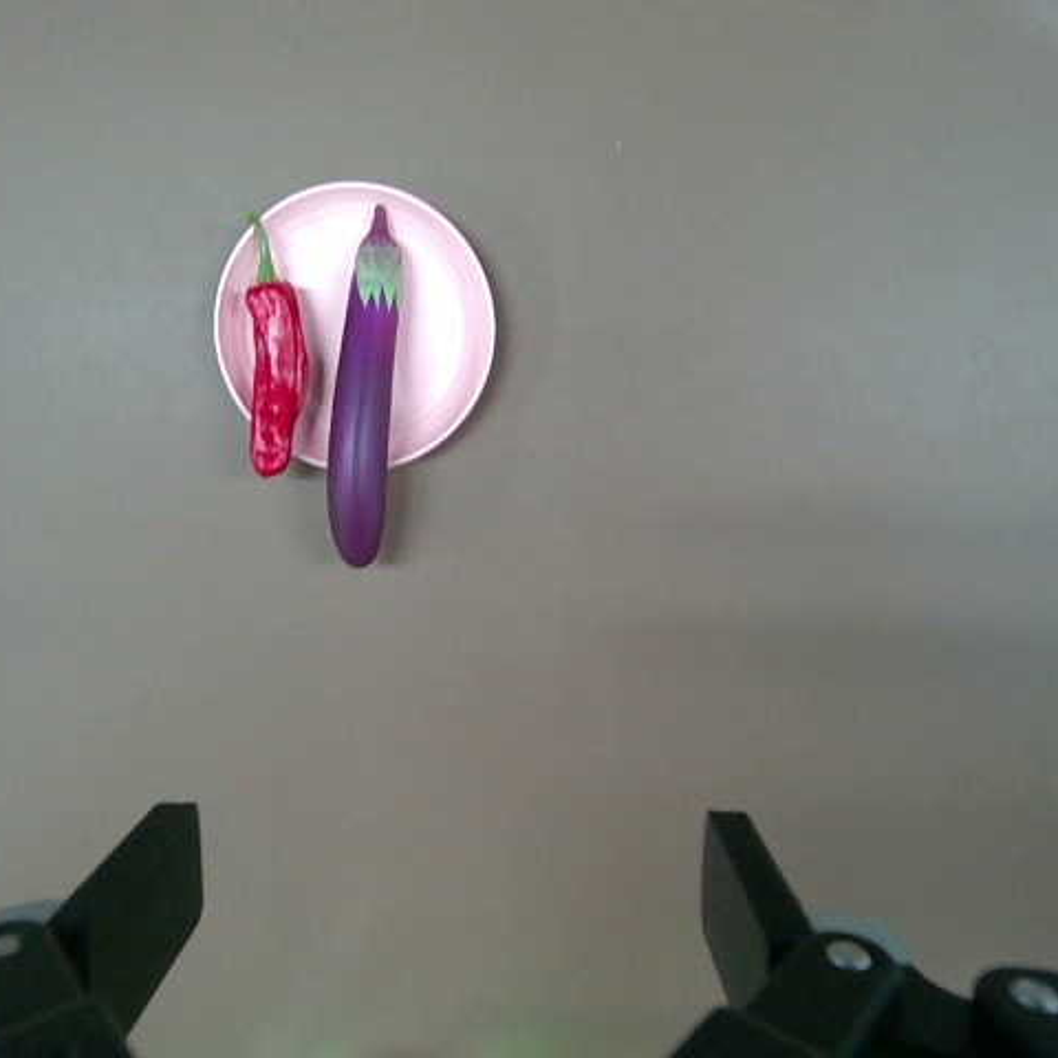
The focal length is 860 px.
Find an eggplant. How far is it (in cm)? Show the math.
Location: (360, 413)
Edges: (350, 563), (378, 207)
Size in pixels = √((378 - 350)² + (563 - 207)²) = 357 px
Real size ≈ 25.0 cm
Depth = focal length × real size / size in pixels = 860 × 25.0 / 357 = 60.2 cm
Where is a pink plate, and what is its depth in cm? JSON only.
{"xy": [316, 230], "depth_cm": 60.6}
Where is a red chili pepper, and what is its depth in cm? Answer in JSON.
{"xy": [283, 362], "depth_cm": 58.3}
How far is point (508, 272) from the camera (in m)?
0.62
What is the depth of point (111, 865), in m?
0.13
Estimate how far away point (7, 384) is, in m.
0.64
